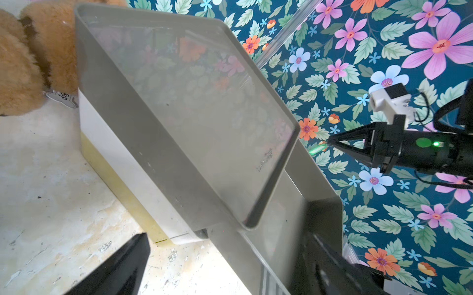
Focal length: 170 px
tool tip to the brown teddy bear seen at (51, 59) (cm): 31.0
